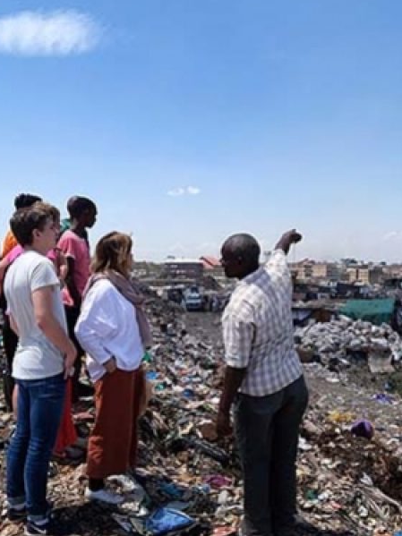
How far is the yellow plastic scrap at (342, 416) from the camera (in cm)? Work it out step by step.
Edges: (328, 418), (353, 418)
Actual size ~ 33.7 cm
Size in the image = 353 - 328 = 25 px
Focal length ~ 570 px
Distance from the camera = focal length * actual size / size in the image = 570 * 33.7 / 25 = 768.4 cm
